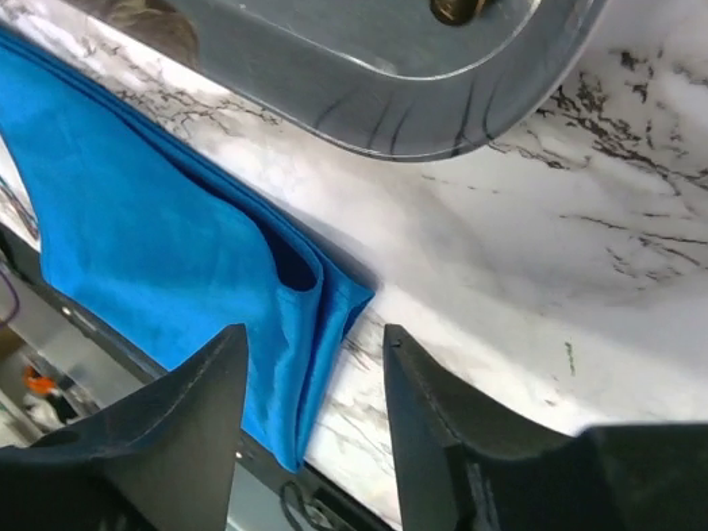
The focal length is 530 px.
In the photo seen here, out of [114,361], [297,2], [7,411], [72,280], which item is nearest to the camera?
[297,2]

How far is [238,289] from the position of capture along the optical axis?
243 mm

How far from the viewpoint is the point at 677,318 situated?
12.2 cm

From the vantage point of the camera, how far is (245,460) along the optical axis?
1.602 feet

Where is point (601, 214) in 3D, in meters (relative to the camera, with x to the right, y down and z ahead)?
(0.054, -0.011, 0.117)

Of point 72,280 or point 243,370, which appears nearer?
point 243,370

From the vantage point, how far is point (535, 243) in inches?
5.23

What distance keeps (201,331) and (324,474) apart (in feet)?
0.461

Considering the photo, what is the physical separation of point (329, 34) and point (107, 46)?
11.0 centimetres

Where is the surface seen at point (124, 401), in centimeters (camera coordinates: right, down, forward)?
(-4.0, 2.4, 9.0)

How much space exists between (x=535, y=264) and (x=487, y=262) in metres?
0.014

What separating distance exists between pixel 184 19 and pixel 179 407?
0.102 meters

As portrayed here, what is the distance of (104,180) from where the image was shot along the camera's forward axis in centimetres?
26.4

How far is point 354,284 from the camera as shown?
180 mm

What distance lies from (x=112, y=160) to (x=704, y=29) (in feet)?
0.756

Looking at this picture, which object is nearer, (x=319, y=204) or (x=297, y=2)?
(x=297, y=2)

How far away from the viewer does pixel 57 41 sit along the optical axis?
0.683 ft

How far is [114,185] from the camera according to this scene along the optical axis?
260 mm

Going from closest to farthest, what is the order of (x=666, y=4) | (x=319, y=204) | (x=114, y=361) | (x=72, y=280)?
1. (x=666, y=4)
2. (x=319, y=204)
3. (x=72, y=280)
4. (x=114, y=361)

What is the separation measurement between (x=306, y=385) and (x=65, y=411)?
7.461 ft

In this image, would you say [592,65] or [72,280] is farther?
[72,280]

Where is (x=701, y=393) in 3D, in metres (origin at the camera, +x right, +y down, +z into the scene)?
(0.086, 0.032, 0.132)

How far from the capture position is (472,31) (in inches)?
4.06
